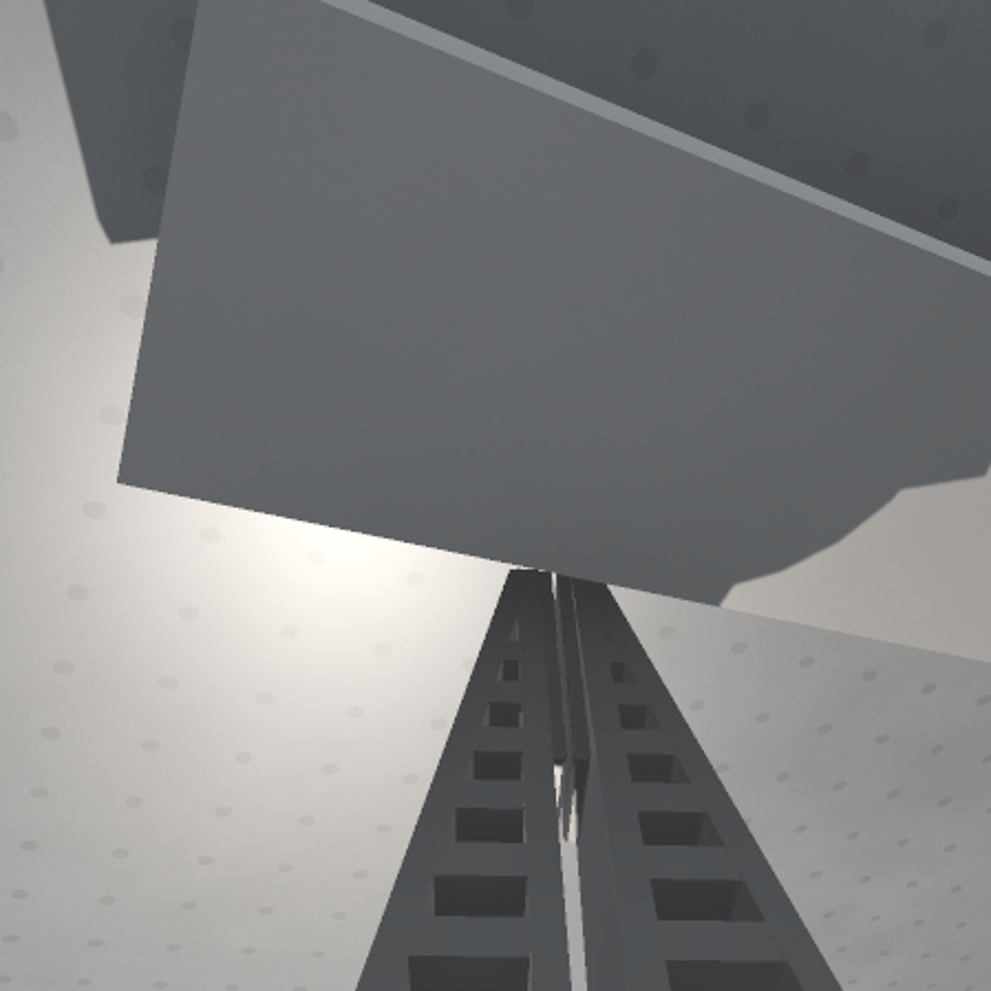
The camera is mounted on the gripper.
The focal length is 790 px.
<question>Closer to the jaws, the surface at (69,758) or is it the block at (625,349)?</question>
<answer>block at (625,349)</answer>
